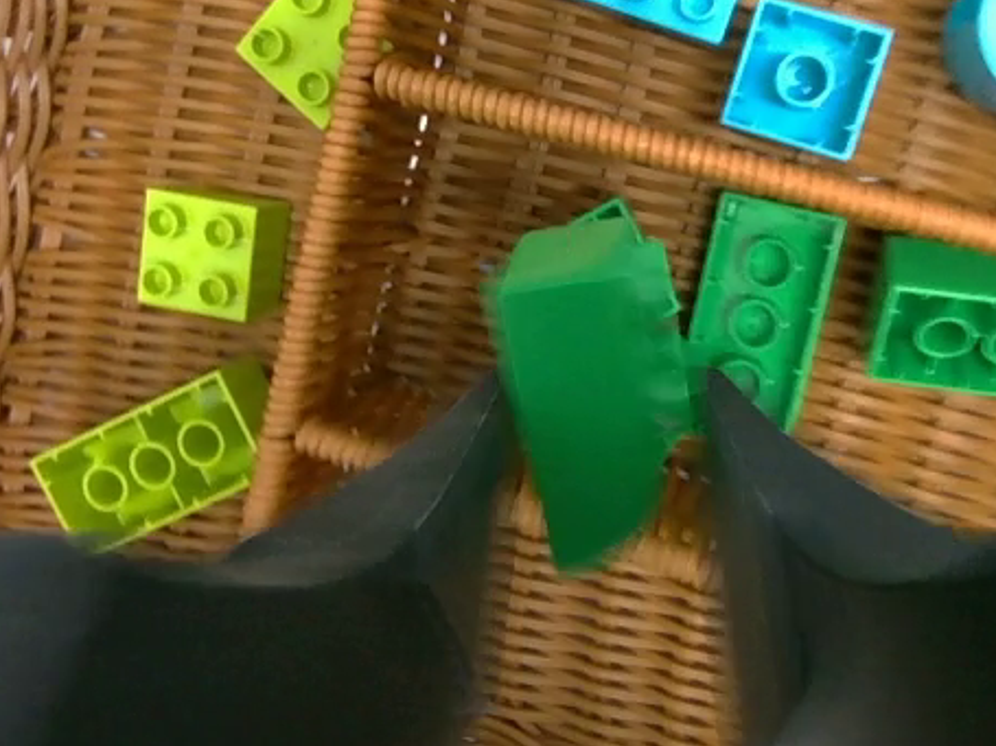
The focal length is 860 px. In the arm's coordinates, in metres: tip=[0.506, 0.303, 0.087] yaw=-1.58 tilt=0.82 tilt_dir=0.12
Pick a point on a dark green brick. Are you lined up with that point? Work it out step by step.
Dark green brick: at (592, 379)
Going straight down, the gripper lands at: (601, 382)
Offset right in the picture ≈ 0.001 m
Offset up in the picture ≈ 0.005 m
Picture right, in the arm's axes = (cos(yaw), sin(yaw)) = (cos(-1.58), sin(-1.58)) = (-0.009, -1.000)
Picture up, in the arm's axes = (-sin(yaw), cos(yaw)) = (1.000, -0.009)
Move = offset right × picture right + offset up × picture up = 0.001 × (-0.009, -1.000) + 0.005 × (1.000, -0.009) = (0.005, -0.001) m
New position = tip + move = (0.506, 0.303) + (0.005, -0.001) = (0.511, 0.302) m
Distance to move = √(0.005² + (-0.001)²) = 0.005 m
Lined up (within 0.02 m)? 0.005 < 0.02, so yes
